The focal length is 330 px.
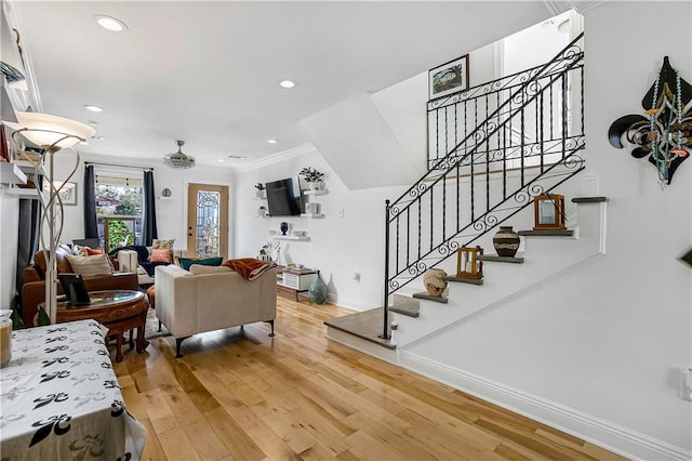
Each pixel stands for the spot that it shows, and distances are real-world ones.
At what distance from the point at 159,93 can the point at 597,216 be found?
4106 millimetres

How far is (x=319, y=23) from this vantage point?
2346 mm

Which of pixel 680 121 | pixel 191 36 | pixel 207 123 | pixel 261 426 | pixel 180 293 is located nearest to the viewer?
pixel 680 121

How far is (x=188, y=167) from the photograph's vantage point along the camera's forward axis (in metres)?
5.20

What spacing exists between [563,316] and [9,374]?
2628mm

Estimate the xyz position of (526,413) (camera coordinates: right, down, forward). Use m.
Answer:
(1.20, 1.22, 2.22)

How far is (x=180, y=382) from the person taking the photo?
2656 mm

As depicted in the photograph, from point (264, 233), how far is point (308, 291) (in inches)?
93.4

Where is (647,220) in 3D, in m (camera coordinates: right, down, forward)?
(1.63, -0.06, 1.80)

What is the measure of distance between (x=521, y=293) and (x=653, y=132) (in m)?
1.16

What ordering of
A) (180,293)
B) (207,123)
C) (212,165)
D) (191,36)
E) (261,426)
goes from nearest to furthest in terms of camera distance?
1. (261,426)
2. (191,36)
3. (180,293)
4. (207,123)
5. (212,165)

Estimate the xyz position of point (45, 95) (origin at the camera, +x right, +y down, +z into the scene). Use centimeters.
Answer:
(-330, -148, 367)

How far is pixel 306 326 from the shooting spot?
13.6ft

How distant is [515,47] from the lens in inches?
169

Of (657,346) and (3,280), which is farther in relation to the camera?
(3,280)

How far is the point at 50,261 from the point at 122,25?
1.69 metres

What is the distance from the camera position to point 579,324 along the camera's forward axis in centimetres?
203

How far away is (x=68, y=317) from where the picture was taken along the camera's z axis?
2697mm

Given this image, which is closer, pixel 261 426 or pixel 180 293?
pixel 261 426

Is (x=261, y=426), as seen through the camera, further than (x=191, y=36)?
No

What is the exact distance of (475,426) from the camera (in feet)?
6.93

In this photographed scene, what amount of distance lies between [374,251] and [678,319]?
332cm

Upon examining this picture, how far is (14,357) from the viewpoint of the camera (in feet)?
3.84
